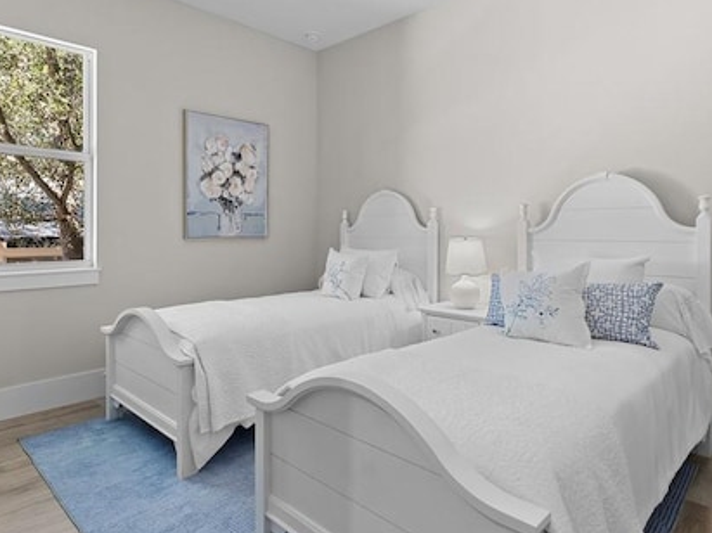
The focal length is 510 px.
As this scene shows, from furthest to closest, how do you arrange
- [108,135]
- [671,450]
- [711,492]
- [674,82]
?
[108,135], [674,82], [711,492], [671,450]

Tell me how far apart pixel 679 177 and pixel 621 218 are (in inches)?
14.1

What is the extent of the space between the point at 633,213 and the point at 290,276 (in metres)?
2.79

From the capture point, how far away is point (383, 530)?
144 centimetres

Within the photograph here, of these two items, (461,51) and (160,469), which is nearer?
(160,469)

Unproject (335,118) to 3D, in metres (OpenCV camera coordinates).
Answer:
(-0.18, -1.33, 4.49)

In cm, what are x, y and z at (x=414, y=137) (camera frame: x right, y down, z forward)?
(46, -101, 388)

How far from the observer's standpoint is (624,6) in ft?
9.09

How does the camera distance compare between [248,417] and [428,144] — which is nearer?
[248,417]

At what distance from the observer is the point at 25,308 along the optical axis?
3.11 metres

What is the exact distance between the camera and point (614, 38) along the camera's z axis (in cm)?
282

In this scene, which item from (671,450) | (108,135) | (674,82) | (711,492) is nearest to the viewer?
(671,450)

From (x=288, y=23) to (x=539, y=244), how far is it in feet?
8.64

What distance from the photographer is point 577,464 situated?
1.28 m

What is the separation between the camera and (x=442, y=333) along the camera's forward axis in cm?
311

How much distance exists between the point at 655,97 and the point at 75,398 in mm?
3902

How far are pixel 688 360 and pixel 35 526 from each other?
8.90 feet

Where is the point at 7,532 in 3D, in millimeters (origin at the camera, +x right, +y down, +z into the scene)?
(-1308, 996, 1989)

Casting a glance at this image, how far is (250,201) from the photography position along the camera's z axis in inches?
164

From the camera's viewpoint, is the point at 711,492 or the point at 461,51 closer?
the point at 711,492

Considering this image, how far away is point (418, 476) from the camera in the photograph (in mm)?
1315

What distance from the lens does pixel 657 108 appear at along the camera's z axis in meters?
2.68

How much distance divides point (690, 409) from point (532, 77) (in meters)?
2.12
